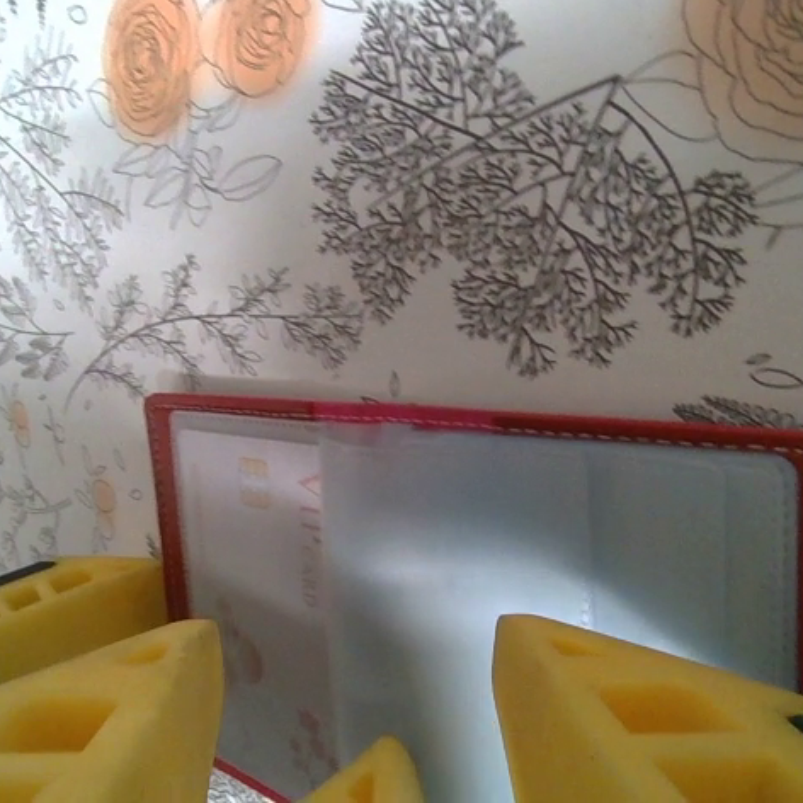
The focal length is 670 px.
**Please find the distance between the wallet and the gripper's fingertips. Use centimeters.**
About 4.4 cm

